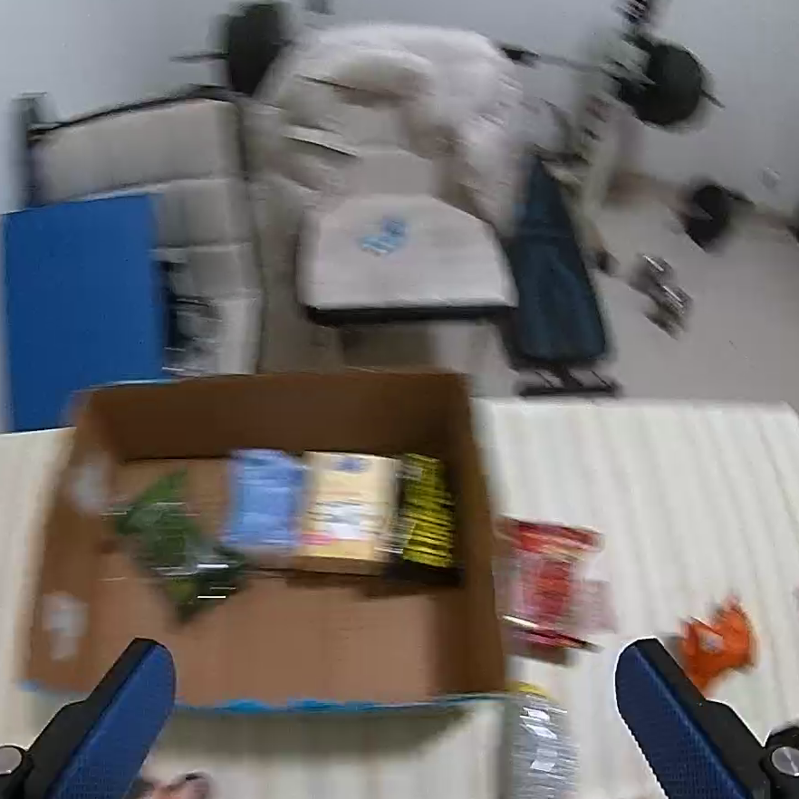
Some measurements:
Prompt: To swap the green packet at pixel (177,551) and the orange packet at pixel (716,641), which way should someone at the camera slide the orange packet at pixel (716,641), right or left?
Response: left

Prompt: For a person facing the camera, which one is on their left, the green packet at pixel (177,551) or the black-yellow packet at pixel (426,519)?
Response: the black-yellow packet

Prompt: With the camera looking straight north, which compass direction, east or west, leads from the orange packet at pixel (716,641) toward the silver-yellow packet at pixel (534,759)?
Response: west

